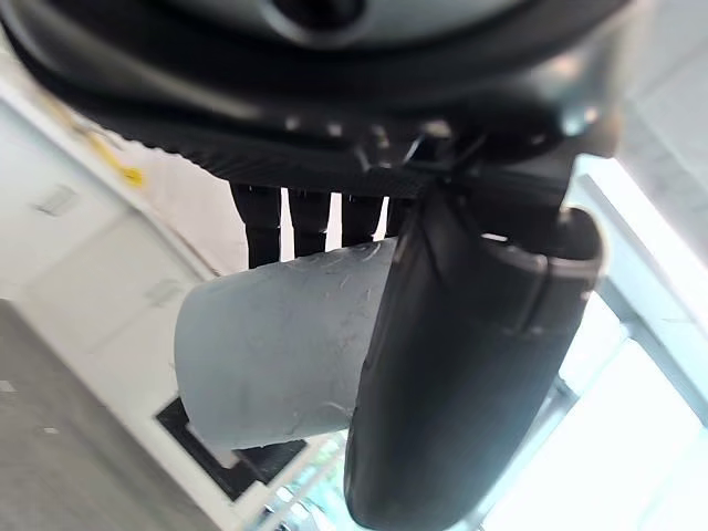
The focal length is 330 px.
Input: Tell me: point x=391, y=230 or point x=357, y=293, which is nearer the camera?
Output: Point x=357, y=293.
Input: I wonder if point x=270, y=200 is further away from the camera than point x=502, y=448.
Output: Yes.
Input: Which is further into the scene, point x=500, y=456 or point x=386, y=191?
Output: Point x=386, y=191.
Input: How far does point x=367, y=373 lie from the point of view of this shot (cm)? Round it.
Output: Approximately 7 centimetres.
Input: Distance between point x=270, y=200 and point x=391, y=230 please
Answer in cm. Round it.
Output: Approximately 5 centimetres.
